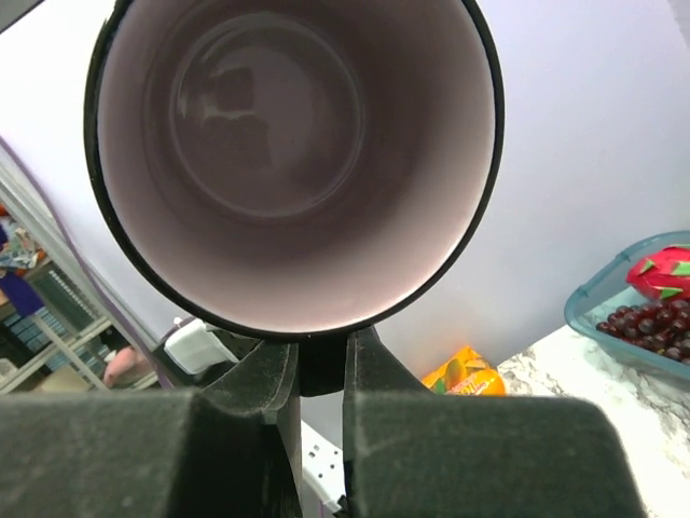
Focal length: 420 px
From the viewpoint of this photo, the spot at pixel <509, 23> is 66.1 cm away.
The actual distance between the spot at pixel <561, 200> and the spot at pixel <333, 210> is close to 71.7 cm.
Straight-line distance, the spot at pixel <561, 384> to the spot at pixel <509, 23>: 57.9 cm.
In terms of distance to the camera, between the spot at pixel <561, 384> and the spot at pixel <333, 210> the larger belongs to the spot at pixel <561, 384>.
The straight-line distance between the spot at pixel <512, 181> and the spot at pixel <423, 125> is 67.4 cm.
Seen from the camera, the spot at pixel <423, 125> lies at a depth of 12.0 cm.
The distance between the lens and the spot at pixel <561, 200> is 74.6 cm.
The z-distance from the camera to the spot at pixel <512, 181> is 73.2 cm.
